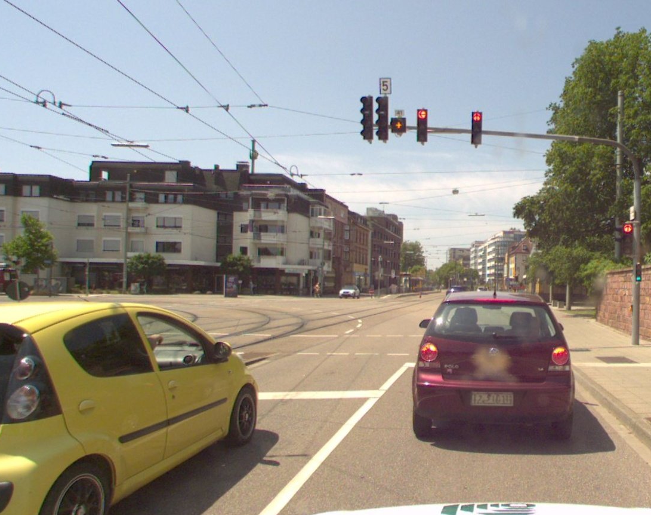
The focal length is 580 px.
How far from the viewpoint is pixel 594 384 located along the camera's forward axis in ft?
25.4

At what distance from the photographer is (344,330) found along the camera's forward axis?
20244 millimetres

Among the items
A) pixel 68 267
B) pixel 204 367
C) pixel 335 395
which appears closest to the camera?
pixel 204 367

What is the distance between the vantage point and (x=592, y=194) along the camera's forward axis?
2278cm

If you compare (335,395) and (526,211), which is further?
(526,211)

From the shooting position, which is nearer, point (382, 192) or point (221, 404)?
point (221, 404)

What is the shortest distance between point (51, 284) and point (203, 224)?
16.4 m

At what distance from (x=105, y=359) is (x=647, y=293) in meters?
14.4

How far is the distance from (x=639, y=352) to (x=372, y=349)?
6140 millimetres

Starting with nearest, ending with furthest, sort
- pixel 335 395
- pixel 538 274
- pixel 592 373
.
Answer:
pixel 335 395
pixel 592 373
pixel 538 274

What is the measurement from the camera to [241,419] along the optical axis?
572 centimetres

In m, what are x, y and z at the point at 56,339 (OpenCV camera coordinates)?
(-1.48, 0.48, 3.88)

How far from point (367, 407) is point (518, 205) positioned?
22.6 metres

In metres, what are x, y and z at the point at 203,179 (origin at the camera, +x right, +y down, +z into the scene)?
(-13.94, -9.44, 78.99)

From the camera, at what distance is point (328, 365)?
11043 millimetres

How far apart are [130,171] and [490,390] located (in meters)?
76.6

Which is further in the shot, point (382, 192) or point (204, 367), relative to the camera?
point (382, 192)

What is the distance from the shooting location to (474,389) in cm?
520

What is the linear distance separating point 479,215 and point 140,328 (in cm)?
5504

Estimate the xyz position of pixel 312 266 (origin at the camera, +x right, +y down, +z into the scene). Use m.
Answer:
(-0.92, 1.15, 75.62)

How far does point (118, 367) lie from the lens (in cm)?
457

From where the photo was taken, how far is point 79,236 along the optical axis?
75.5 m

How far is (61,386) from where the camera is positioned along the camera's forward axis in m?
3.72
